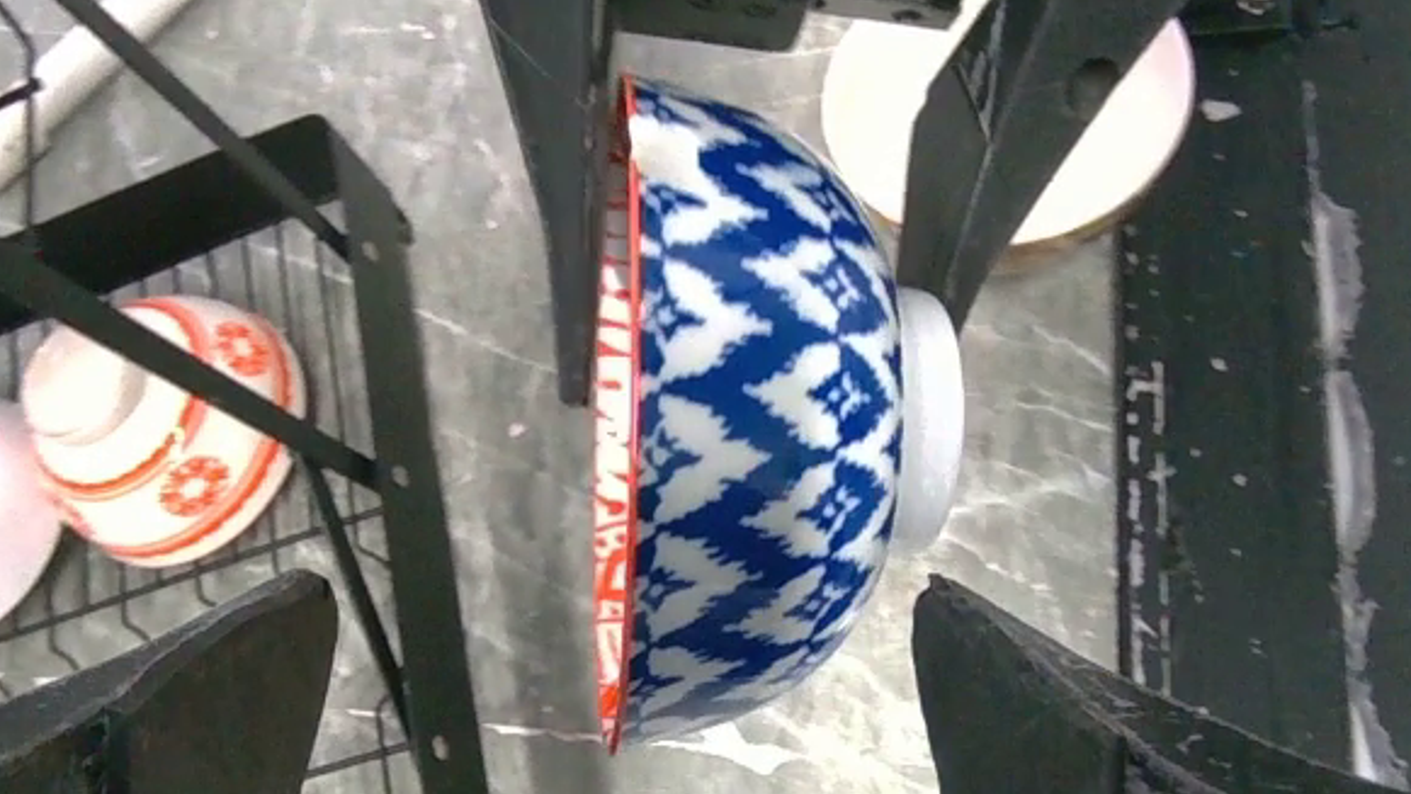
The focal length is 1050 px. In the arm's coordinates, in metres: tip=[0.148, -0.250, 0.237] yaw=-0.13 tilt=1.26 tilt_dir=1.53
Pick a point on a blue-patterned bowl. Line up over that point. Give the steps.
Blue-patterned bowl: at (775, 365)
Spot straight below the gripper: (830, 749)
Gap right in the image ≈ 0.026 m (measured in the arm's xy plane; from this camera angle, the point appears left of the landing spot)
Gap up in the image ≈ 0.025 m
Image right, in the arm's axes = (cos(yaw), sin(yaw)) = (cos(-0.13), sin(-0.13)) = (0.992, -0.130)
Image up, in the arm's axes = (-sin(yaw), cos(yaw)) = (0.130, 0.992)
Move = gap right · image right + gap up · image up = 0.026 · (0.992, -0.130) + 0.025 · (0.130, 0.992) = (0.029, 0.021) m
Goal = tip + move = (0.148, -0.250) + (0.029, 0.021) = (0.177, -0.229) m
Distance to move = √(0.029² + 0.021²) = 0.036 m
Lined up already (within 0.02 m)? 0.036 ≥ 0.02, so no
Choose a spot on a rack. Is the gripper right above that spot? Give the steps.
Rack: at (275, 258)
Spot straight below the gripper: (830, 749)
Gap right in the image ≈ -0.242 m
Gap up in the image ≈ 0.221 m
Image right, in the arm's axes = (cos(yaw), sin(yaw)) = (cos(-0.13), sin(-0.13)) = (0.992, -0.130)
Image up, in the arm's axes = (-sin(yaw), cos(yaw)) = (0.130, 0.992)
Move = gap right · image right + gap up · image up = -0.242 · (0.992, -0.130) + 0.221 · (0.130, 0.992) = (-0.211, 0.251) m
Goal = tip + move = (0.148, -0.250) + (-0.211, 0.251) = (-0.063, 0.001) m
Distance to move = √((-0.211)² + 0.251²) = 0.328 m
Lined up (within 0.02 m)? 0.328 ≥ 0.02, so no
